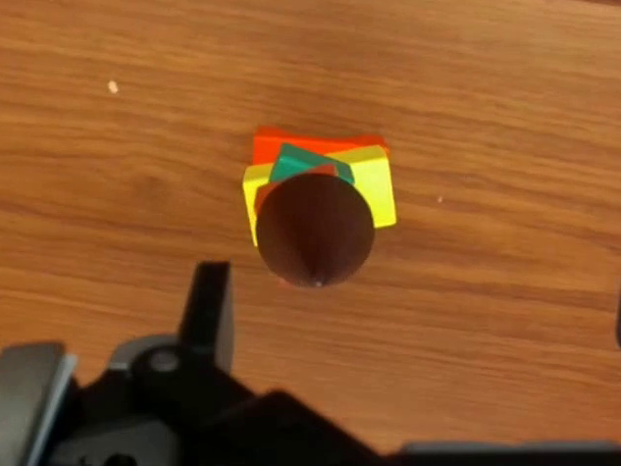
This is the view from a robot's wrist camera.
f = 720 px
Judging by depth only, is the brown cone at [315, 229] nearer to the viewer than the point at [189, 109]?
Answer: yes
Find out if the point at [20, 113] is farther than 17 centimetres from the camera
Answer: yes
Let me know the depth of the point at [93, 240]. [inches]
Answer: about 14.2 inches
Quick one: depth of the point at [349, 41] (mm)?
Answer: about 331 millimetres
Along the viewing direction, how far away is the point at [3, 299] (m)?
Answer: about 0.369 metres
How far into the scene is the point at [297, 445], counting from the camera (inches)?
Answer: about 3.5 inches
